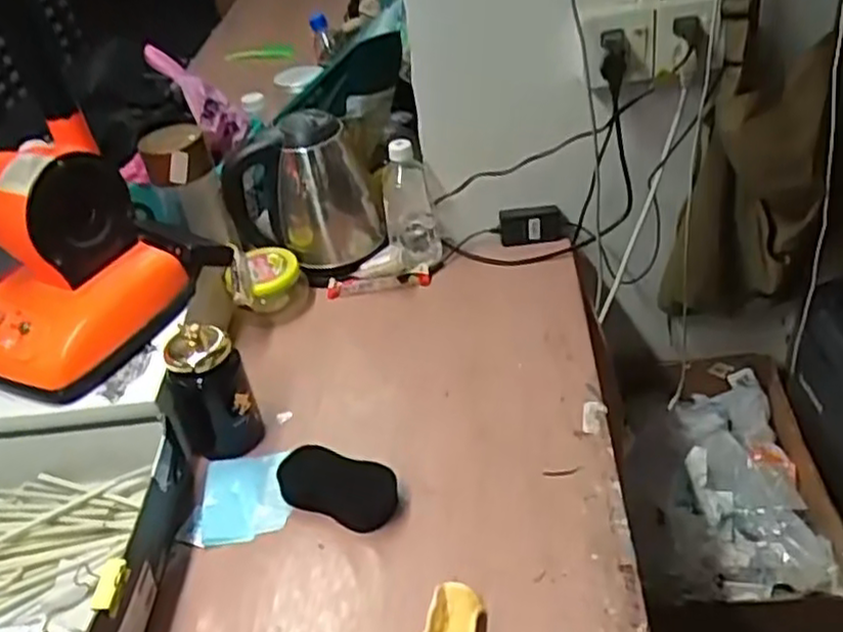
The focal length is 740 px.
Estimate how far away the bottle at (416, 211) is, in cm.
100.7
